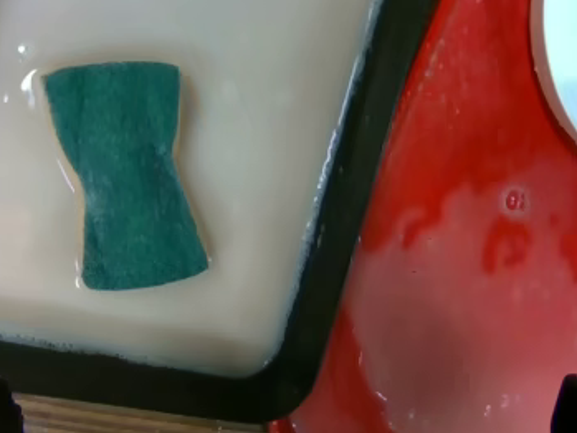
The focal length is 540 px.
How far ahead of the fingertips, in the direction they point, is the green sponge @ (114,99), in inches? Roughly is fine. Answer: 6 in
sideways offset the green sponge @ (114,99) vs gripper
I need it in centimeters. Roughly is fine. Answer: 7 cm to the left
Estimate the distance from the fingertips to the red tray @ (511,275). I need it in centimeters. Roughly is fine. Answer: 25 cm
